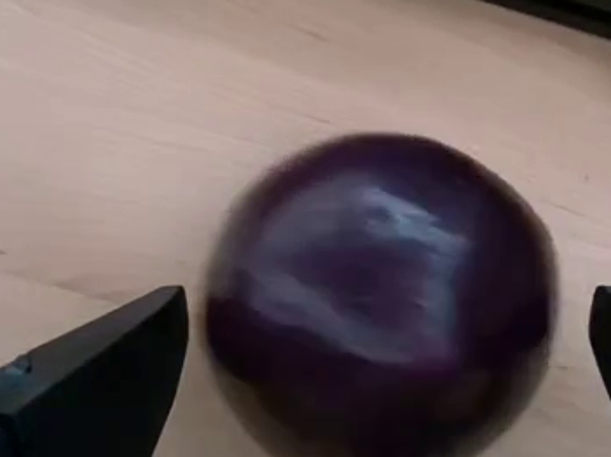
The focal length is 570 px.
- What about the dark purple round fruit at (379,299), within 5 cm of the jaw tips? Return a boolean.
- true
